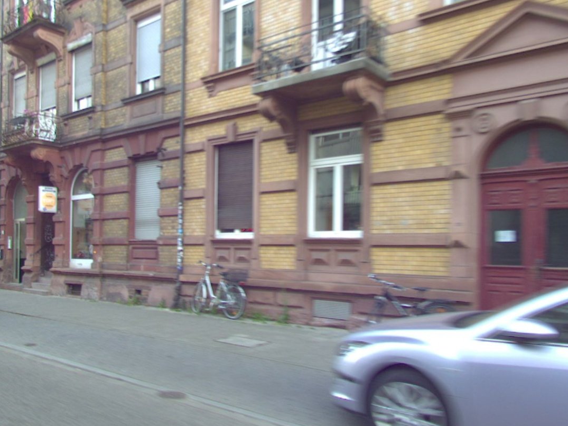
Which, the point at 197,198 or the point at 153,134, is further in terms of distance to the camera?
the point at 153,134

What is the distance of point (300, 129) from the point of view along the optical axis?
419 inches

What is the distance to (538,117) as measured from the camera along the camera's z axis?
8314 mm

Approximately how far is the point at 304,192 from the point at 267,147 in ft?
4.35

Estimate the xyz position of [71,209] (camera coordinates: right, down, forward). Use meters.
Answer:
(-6.50, -0.14, 15.45)

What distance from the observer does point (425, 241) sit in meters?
9.05

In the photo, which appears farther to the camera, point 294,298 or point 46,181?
point 46,181

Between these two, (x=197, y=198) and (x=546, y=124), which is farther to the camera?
(x=197, y=198)

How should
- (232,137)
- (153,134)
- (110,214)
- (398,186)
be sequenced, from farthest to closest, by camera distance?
(110,214) > (153,134) > (232,137) > (398,186)

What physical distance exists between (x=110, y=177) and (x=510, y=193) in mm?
9908

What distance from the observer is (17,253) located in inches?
700

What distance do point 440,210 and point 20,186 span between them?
1504cm

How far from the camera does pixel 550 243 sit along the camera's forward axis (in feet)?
27.6

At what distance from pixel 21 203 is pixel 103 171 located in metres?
5.80

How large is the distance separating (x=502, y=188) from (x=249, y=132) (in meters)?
5.05

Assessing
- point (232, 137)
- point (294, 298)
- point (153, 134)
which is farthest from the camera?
point (153, 134)

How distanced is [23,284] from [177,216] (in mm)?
7278

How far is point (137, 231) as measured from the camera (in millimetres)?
13817

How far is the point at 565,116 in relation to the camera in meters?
8.10

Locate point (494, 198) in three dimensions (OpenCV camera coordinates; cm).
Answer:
(327, -21, 887)

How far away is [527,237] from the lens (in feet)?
28.1

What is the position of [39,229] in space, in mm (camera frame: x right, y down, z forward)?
(-7978, 494, 16362)

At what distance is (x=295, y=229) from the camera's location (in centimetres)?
1060
